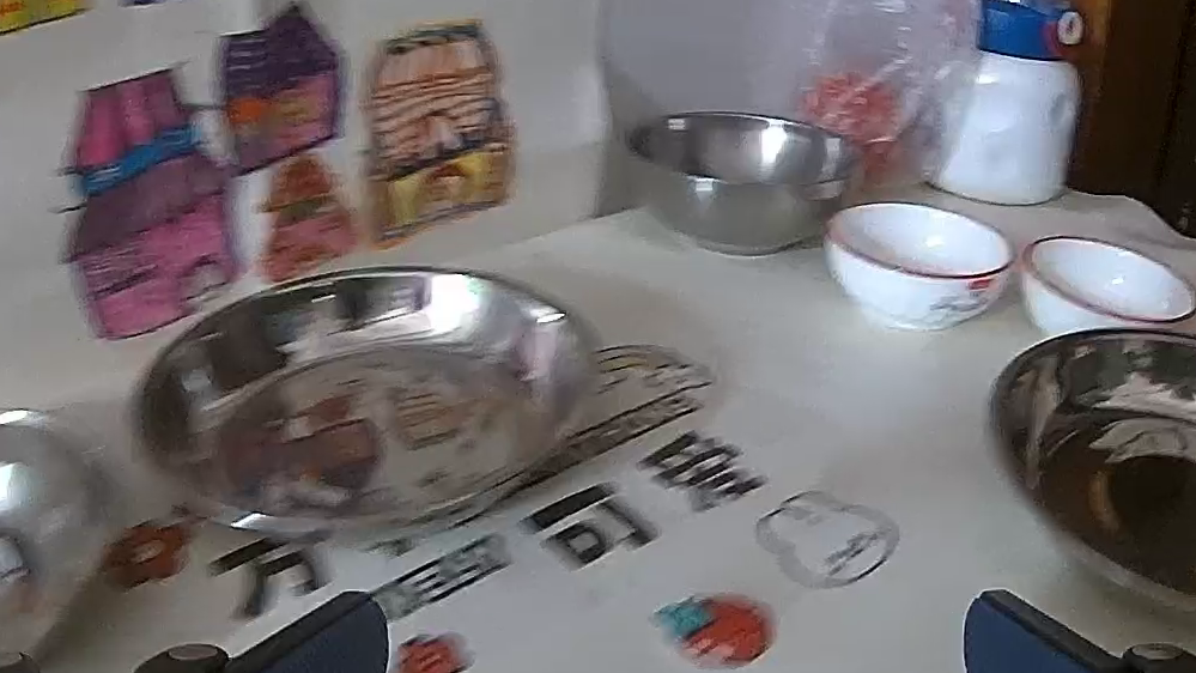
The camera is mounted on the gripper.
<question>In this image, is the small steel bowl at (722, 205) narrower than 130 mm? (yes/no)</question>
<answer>Yes</answer>
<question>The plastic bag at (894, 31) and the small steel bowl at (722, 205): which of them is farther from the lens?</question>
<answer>The plastic bag</answer>
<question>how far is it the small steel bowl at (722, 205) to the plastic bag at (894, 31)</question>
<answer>17.8 cm</answer>
